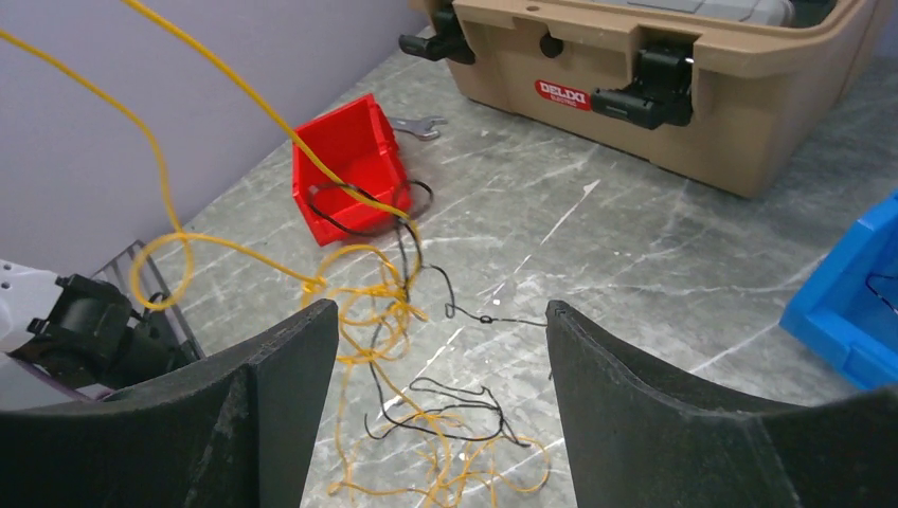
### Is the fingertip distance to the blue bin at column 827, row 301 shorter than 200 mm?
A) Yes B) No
B) No

